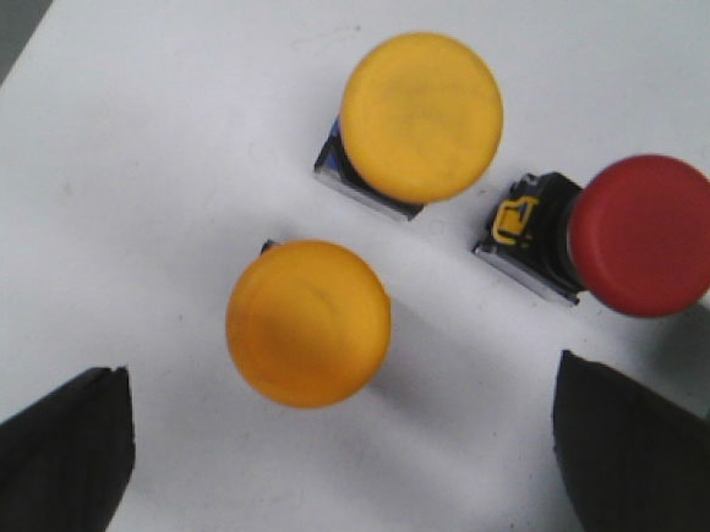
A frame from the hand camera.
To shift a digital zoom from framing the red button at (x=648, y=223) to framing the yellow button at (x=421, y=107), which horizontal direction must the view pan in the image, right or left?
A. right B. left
B. left

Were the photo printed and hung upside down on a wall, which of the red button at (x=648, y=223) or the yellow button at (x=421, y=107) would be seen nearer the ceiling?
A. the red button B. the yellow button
A. the red button

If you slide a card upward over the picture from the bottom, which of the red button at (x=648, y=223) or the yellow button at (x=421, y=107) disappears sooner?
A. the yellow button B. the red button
B. the red button

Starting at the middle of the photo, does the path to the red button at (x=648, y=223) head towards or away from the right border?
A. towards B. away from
A. towards

